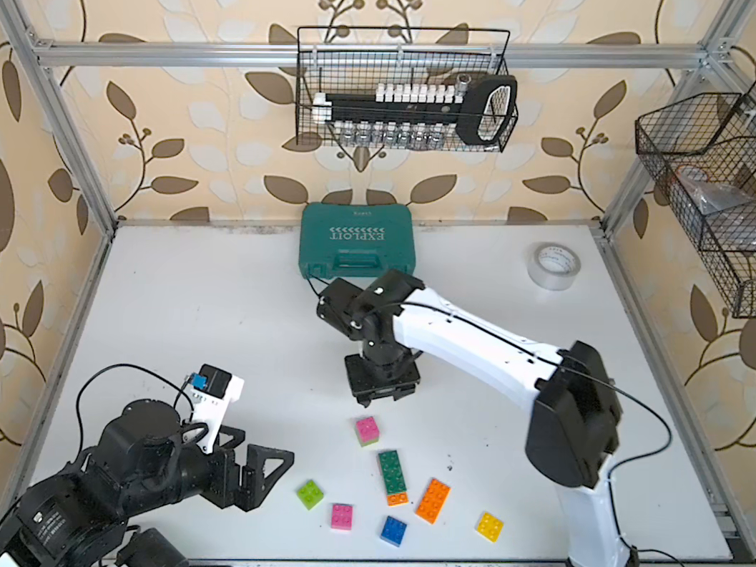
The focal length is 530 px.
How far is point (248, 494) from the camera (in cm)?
57.4
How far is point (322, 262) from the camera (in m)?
1.088
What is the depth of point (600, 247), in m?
1.207
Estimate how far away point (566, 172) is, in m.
1.147
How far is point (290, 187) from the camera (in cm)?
118.3
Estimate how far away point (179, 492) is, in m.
0.553
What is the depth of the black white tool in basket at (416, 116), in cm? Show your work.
Actual size ≈ 11.2 cm
Edge pixels: (414, 83), (417, 149)
Size in the image = √((417 − 414)² + (149 − 83)²) = 66 px
Depth = focal length × actual size ÷ size in the image = 530 × 11.2 ÷ 66 = 89.9 cm
